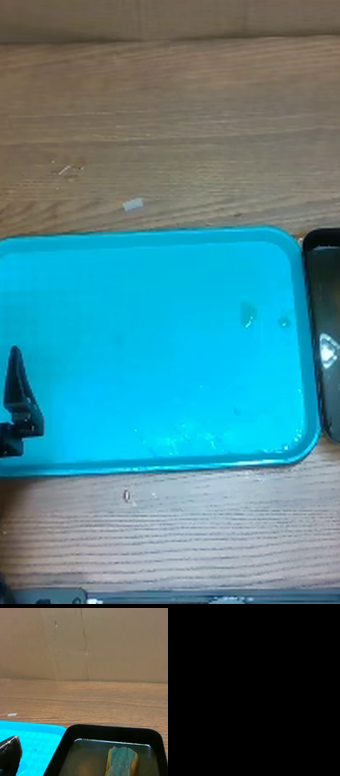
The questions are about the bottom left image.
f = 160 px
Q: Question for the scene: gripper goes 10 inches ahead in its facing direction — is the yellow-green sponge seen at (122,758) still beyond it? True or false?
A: false
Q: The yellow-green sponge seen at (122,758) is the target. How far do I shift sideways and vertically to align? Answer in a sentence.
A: Correction is 1.6 inches to the right and 5.8 inches down.
